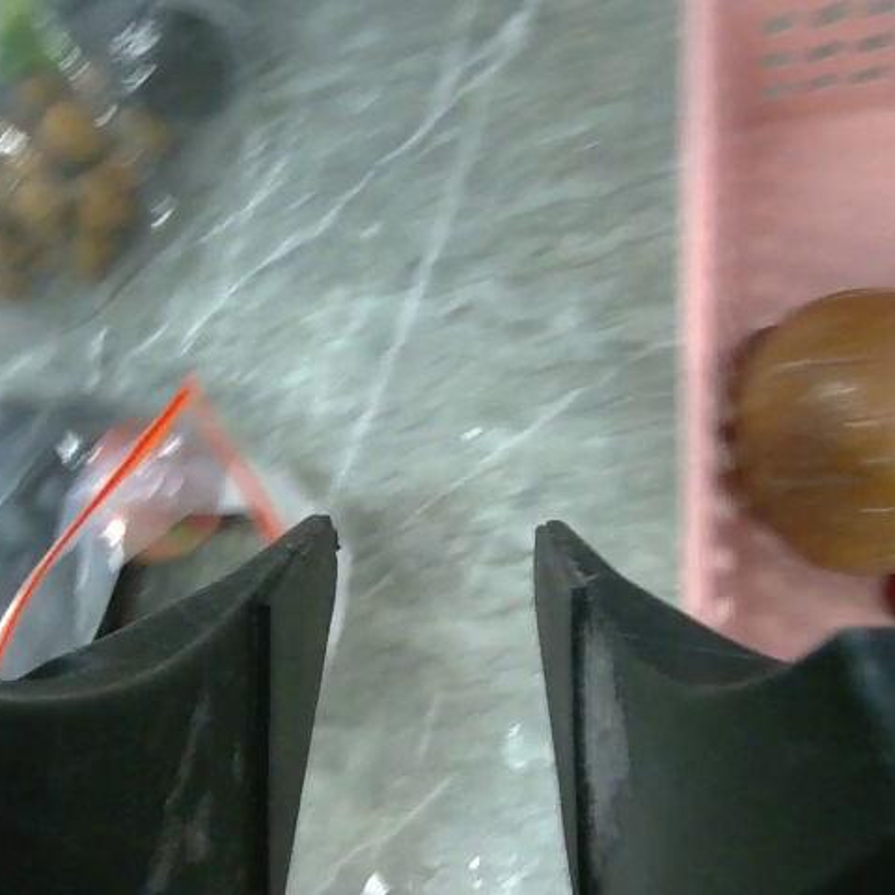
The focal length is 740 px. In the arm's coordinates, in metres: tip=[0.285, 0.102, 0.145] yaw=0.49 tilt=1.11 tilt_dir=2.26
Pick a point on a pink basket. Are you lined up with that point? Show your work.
Pink basket: at (866, 135)
Going straight down, the gripper lands at: (588, 550)
Offset right in the picture ≈ 0.104 m
Offset up in the picture ≈ 0.144 m
Picture right, in the arm's axes = (cos(yaw), sin(yaw)) = (cos(0.49), sin(0.49)) = (0.882, 0.471)
Picture up, in the arm's axes = (-sin(yaw), cos(yaw)) = (-0.471, 0.882)
Move = offset right × picture right + offset up × picture up = 0.104 × (0.882, 0.471) + 0.144 × (-0.471, 0.882) = (0.024, 0.176) m
Goal = tip + move = (0.285, 0.102) + (0.024, 0.176) = (0.309, 0.278) m
Distance to move = √(0.024² + 0.176²) = 0.178 m
Lined up (within 0.02 m)? 0.178 ≥ 0.02, so no
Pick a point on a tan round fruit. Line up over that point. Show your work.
Tan round fruit: at (886, 446)
Going straight down, the gripper lands at: (588, 550)
Offset right in the picture ≈ 0.087 m
Offset up in the picture ≈ 0.019 m
Picture right, in the arm's axes = (cos(yaw), sin(yaw)) = (cos(0.49), sin(0.49)) = (0.882, 0.471)
Picture up, in the arm's axes = (-sin(yaw), cos(yaw)) = (-0.471, 0.882)
Move = offset right × picture right + offset up × picture up = 0.087 × (0.882, 0.471) + 0.019 × (-0.471, 0.882) = (0.068, 0.058) m
Goal = tip + move = (0.285, 0.102) + (0.068, 0.058) = (0.353, 0.160) m
Distance to move = √(0.068² + 0.058²) = 0.089 m
Already lined up (within 0.02 m)? 0.089 ≥ 0.02, so no
